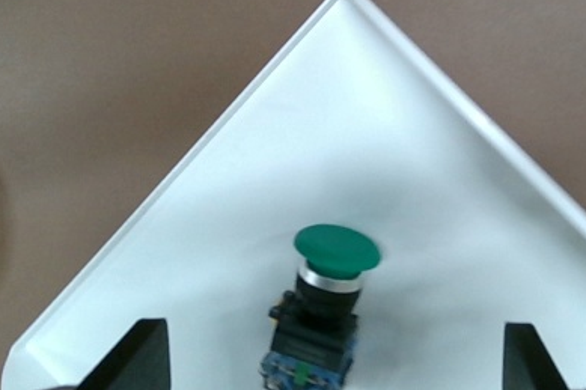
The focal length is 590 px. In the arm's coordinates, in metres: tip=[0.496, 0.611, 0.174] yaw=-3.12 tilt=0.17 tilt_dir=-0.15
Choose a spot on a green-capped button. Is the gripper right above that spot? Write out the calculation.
Green-capped button: pixel (338, 252)
Going straight down, the gripper lands at: (394, 234)
Gap right in the picture ≈ -0.022 m
Gap up in the picture ≈ -0.002 m
Picture right, in the arm's axes = (cos(yaw), sin(yaw)) = (cos(-3.12), sin(-3.12)) = (-1.000, -0.022)
Picture up, in the arm's axes = (-sin(yaw), cos(yaw)) = (0.022, -1.000)
Move = gap right · picture right + gap up · picture up = -0.022 · (-1.000, -0.022) + (-0.002) · (0.022, -1.000) = (0.022, 0.002) m
Goal = tip + move = (0.496, 0.611) + (0.022, 0.002) = (0.518, 0.613) m
Distance to move = √(0.022² + 0.002²) = 0.022 m
Lined up (within 0.02 m)? 0.022 ≥ 0.02, so no
